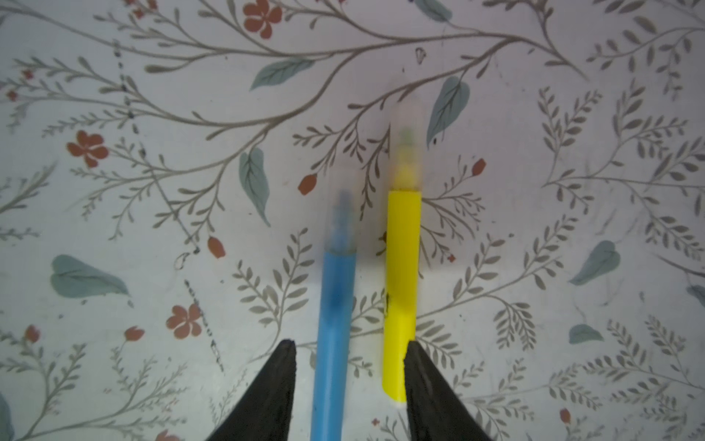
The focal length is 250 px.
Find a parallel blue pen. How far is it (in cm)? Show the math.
Position in the image: (335, 305)
Edge pixels: (319, 315), (351, 317)
Span in the image = sqrt((351 - 319)^2 + (317 - 315)^2) = 32 px
Physical span ≈ 1.5 cm
Distance = focal length * physical span / span in the image = 250 * 1.5 / 32 = 11.7 cm
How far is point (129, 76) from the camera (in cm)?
10.2
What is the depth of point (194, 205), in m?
0.111
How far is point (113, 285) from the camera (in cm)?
11.1
